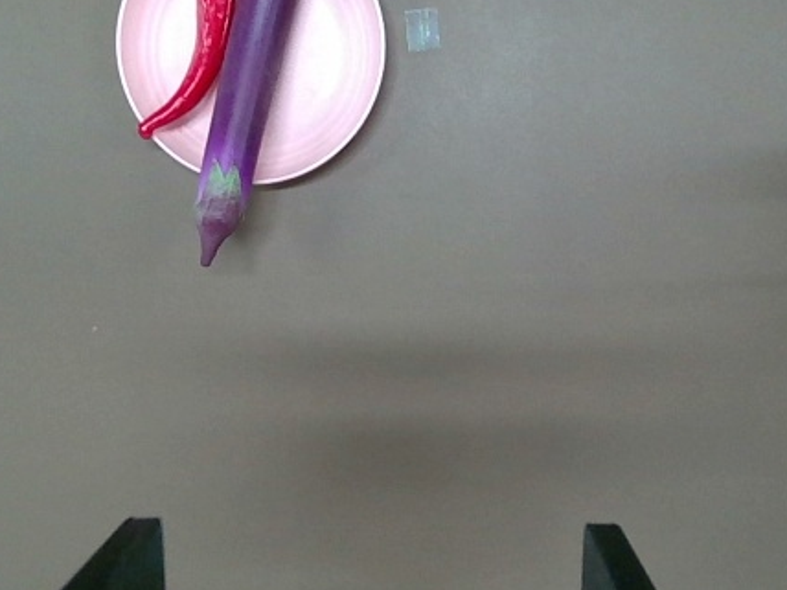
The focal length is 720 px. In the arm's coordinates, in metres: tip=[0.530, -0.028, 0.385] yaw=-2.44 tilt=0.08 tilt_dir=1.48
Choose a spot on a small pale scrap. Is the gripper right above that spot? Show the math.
Small pale scrap: pixel (425, 19)
Spot straight below the gripper: (437, 273)
Gap right in the picture ≈ -0.008 m
Gap up in the picture ≈ 0.192 m
Picture right, in the arm's axes = (cos(yaw), sin(yaw)) = (cos(-2.44), sin(-2.44)) = (-0.764, -0.645)
Picture up, in the arm's axes = (-sin(yaw), cos(yaw)) = (0.645, -0.764)
Move = gap right * picture right + gap up * picture up = -0.008 * (-0.764, -0.645) + 0.192 * (0.645, -0.764) = (0.130, -0.142) m
Goal = tip + move = (0.530, -0.028) + (0.130, -0.142) = (0.660, -0.170) m
Length of the move = sqrt(0.130^2 + (-0.142)^2) = 0.193 m
Lined up (within 0.02 m)? 0.193 >= 0.02, so no
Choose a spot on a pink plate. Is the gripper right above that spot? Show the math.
Pink plate: pixel (331, 76)
Spot straight below the gripper: (437, 273)
Gap right in the picture ≈ -0.078 m
Gap up in the picture ≈ 0.151 m
Picture right, in the arm's axes = (cos(yaw), sin(yaw)) = (cos(-2.44), sin(-2.44)) = (-0.764, -0.645)
Picture up, in the arm's axes = (-sin(yaw), cos(yaw)) = (0.645, -0.764)
Move = gap right * picture right + gap up * picture up = -0.078 * (-0.764, -0.645) + 0.151 * (0.645, -0.764) = (0.157, -0.065) m
Goal = tip + move = (0.530, -0.028) + (0.157, -0.065) = (0.687, -0.093) m
Length of the move = sqrt(0.157^2 + (-0.065)^2) = 0.170 m
Lined up (within 0.02 m)? 0.170 >= 0.02, so no
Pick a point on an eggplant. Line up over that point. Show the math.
Eggplant: pixel (265, 2)
Spot straight below the gripper: (437, 273)
Gap right in the picture ≈ -0.117 m
Gap up in the picture ≈ 0.198 m
Picture right, in the arm's axes = (cos(yaw), sin(yaw)) = (cos(-2.44), sin(-2.44)) = (-0.764, -0.645)
Picture up, in the arm's axes = (-sin(yaw), cos(yaw)) = (0.645, -0.764)
Move = gap right * picture right + gap up * picture up = -0.117 * (-0.764, -0.645) + 0.198 * (0.645, -0.764) = (0.217, -0.076) m
Goal = tip + move = (0.530, -0.028) + (0.217, -0.076) = (0.747, -0.104) m
Length of the move = sqrt(0.217^2 + (-0.076)^2) = 0.230 m
Lined up before the move (within 0.02 m)? 0.230 >= 0.02, so no
